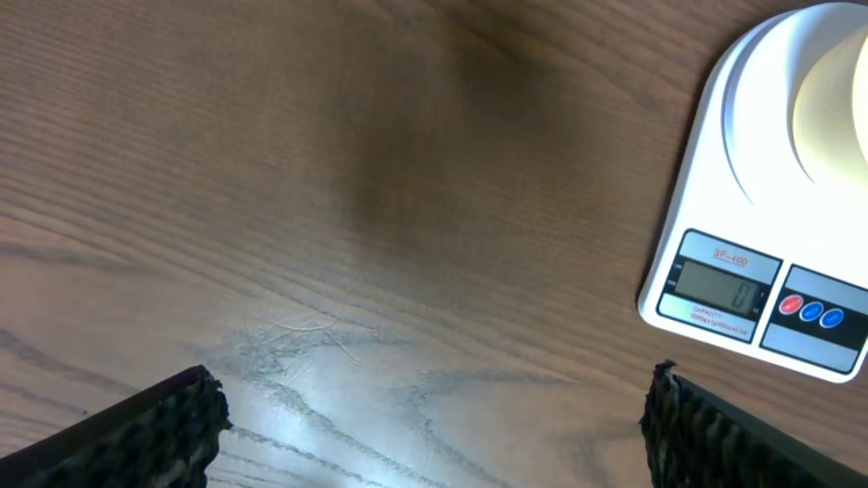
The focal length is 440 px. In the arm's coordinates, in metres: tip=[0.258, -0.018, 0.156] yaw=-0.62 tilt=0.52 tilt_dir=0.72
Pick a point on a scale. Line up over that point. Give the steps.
Scale: at (757, 279)
Going straight down, the gripper lands at: (398, 314)
Offset right in the image ≈ 0.215 m
Offset up in the image ≈ 0.022 m
Image right, in the arm's axes = (cos(yaw), sin(yaw)) = (cos(-0.62), sin(-0.62)) = (0.814, -0.581)
Image up, in the arm's axes = (-sin(yaw), cos(yaw)) = (0.581, 0.814)
Move = offset right × image right + offset up × image up = 0.215 × (0.814, -0.581) + 0.022 × (0.581, 0.814) = (0.188, -0.107) m
New position = tip + move = (0.258, -0.018) + (0.188, -0.107) = (0.446, -0.125) m
Distance to move = √(0.188² + (-0.107)²) = 0.216 m
Already lined up (within 0.02 m)? 0.216 ≥ 0.02, so no
